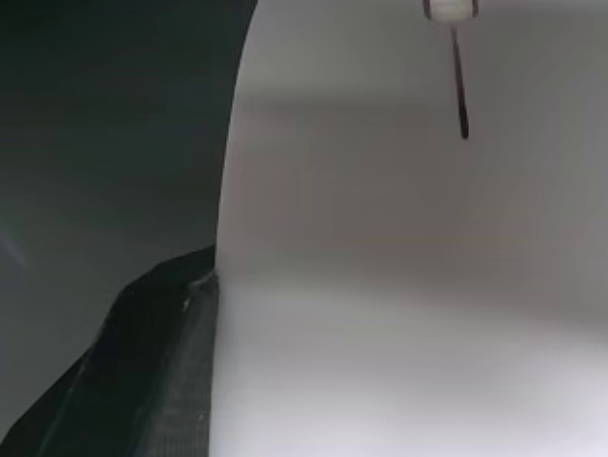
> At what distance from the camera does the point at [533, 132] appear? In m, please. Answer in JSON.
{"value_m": 0.084}
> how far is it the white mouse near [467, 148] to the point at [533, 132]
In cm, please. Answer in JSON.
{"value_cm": 0.8}
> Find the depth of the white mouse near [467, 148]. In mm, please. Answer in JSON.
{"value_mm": 84}
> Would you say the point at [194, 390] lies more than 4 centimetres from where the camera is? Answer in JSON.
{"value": true}
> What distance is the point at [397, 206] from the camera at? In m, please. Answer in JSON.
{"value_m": 0.081}
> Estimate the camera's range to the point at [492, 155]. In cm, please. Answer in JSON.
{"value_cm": 8.3}
